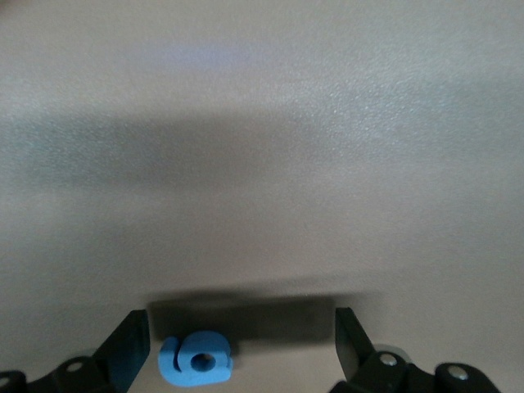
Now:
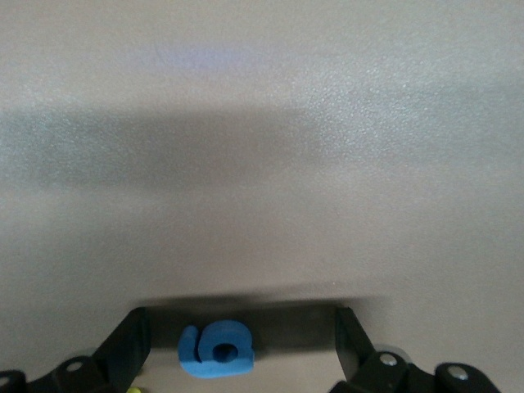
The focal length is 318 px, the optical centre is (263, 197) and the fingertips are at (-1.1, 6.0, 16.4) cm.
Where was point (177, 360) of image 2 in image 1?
[158, 369]
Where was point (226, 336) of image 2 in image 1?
[205, 347]
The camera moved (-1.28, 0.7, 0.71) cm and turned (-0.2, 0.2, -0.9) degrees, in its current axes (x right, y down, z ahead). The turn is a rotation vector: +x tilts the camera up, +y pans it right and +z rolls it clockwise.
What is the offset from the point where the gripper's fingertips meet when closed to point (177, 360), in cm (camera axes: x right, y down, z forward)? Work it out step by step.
Match in image 1: (158, 369)
Lens distortion: small
Without the rotation = (158, 369) rotated by (0.2, -0.2, 0.9) degrees = (154, 366)
Shift in x = 154 − 177 = -23 px
Pixels from centre = 154 − 263 = -109 px
Depth = (focal length × move right − pixels from centre × move ahead) ÷ shift = (318 × (-1.28) − (-109) × 0.71) ÷ (-23) = (-407.04 − (-77.39)) ÷ (-23) = -329.65 ÷ (-23) = 14.3 cm
Right of the camera = (x − centre x) × depth ÷ focal length = (177 − 263) × 14.3 ÷ 318 = -3.9 cm
Down from the camera = (y − centre y) × depth ÷ focal length = (360 − 197) × 14.3 ÷ 318 = 7.3 cm
Offset = (right, down, depth) − fingertips = (-3.9, 7.3, 14.3) − (-1.1, 6.0, 16.4) = (-2.8, 1.3, -2.1) cm
Between the fingers? maybe
